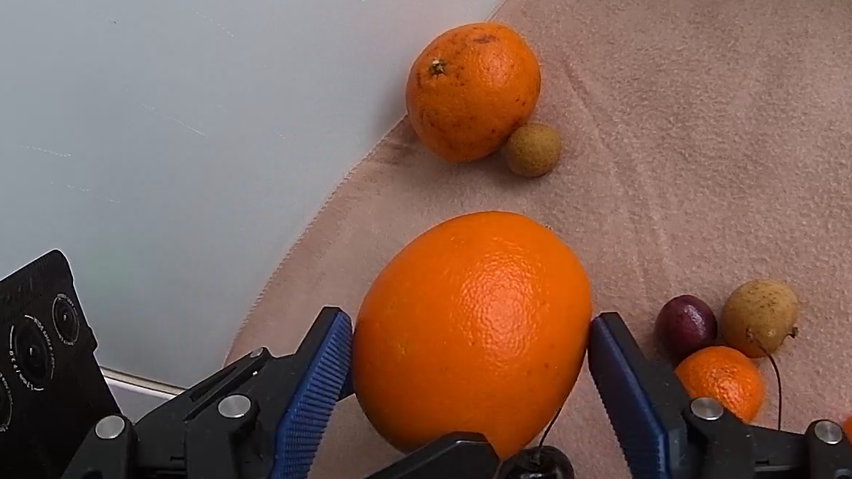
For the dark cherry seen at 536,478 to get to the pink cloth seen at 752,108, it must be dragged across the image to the right.
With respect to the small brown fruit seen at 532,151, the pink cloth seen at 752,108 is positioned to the right in the frame.
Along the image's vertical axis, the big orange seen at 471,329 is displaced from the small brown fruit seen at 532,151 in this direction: down.
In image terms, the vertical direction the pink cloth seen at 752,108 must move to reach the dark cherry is down.
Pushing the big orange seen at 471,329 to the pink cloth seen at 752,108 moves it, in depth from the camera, farther
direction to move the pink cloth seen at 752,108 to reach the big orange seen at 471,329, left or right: left
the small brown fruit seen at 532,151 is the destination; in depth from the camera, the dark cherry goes farther
